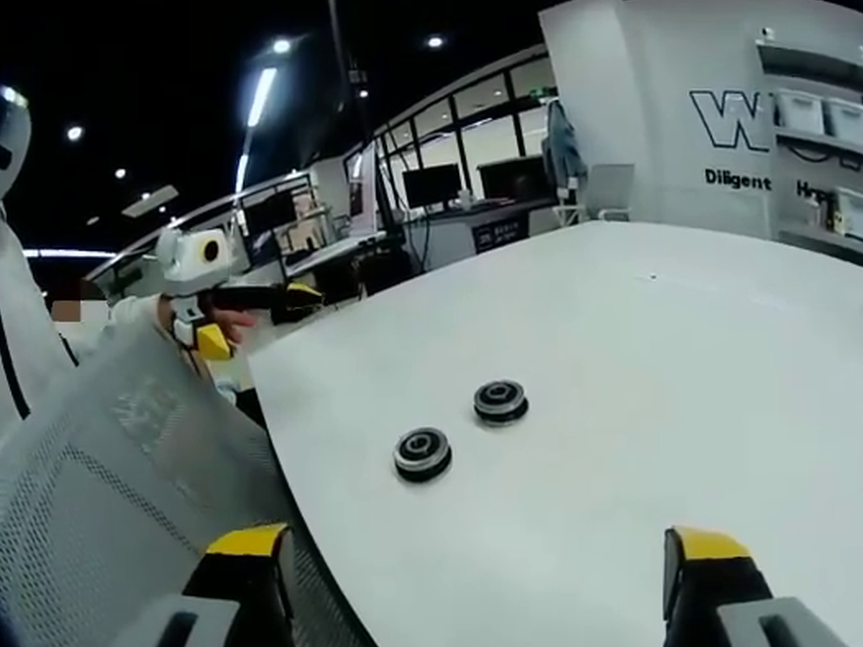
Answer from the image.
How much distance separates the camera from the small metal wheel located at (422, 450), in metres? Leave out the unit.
0.240
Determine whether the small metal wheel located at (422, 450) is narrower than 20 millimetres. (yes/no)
No.
